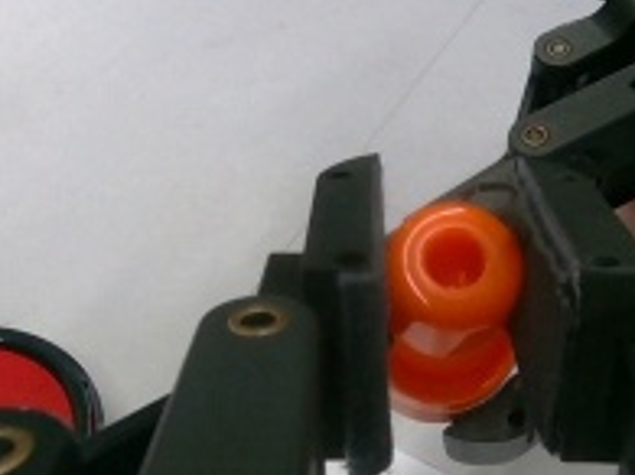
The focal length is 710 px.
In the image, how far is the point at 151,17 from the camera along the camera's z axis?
1.098ft

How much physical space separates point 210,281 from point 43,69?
0.412 ft

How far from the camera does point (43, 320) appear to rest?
214 mm

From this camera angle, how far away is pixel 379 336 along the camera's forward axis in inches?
3.25

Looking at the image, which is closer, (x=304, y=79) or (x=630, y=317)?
(x=630, y=317)

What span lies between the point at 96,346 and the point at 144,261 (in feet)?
0.116

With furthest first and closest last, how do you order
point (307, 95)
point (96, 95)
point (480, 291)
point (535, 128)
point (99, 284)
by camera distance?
point (307, 95) → point (96, 95) → point (99, 284) → point (535, 128) → point (480, 291)

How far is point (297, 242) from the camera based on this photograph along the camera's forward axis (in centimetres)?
25.2

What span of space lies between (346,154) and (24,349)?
0.146 meters

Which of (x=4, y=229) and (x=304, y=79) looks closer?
(x=4, y=229)

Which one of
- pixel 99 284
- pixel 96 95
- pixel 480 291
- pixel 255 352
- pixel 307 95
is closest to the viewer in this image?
pixel 255 352

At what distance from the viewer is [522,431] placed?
0.336ft

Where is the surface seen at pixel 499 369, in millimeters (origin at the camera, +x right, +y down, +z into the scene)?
(27, 19, 101)

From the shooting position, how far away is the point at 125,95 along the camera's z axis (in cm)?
29.3

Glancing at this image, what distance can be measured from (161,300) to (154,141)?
0.077m

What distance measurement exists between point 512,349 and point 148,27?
0.274m

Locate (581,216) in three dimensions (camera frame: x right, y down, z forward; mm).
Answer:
(34, -3, 89)

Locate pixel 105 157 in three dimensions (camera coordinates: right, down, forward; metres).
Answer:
(-0.075, -0.028, 0.267)

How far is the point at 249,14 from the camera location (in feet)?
1.152

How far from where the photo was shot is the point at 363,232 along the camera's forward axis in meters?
0.088

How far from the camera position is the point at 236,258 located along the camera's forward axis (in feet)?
0.794

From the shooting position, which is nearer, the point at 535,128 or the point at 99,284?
the point at 535,128

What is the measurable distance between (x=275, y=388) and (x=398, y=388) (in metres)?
0.042
